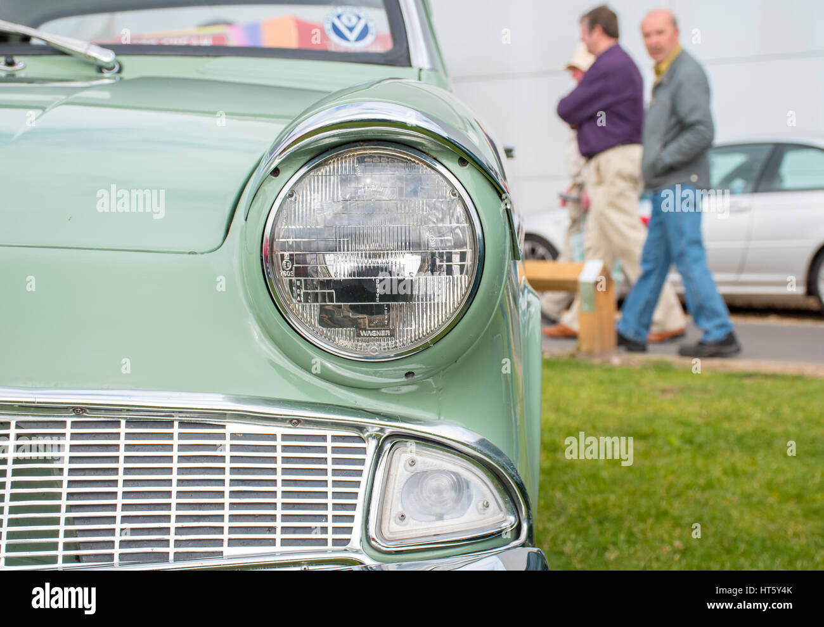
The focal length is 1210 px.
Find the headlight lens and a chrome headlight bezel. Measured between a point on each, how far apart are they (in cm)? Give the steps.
Headlight lens: at (371, 252), depth ≈ 97.2 cm
Chrome headlight bezel: at (371, 150), depth ≈ 97.1 cm
Difference in the image plane ≈ 8.1 cm
Depth difference = 97.2 − 97.1 = 0.1 cm
Straight-line distance = √(difference in the image plane² + depth difference²) = √(8.1² + 0.1²) = 8.1 cm
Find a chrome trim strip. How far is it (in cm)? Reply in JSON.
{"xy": [376, 129], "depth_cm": 96.2}
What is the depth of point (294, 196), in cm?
97.3
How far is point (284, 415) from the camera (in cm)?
97.1
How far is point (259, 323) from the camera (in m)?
0.989
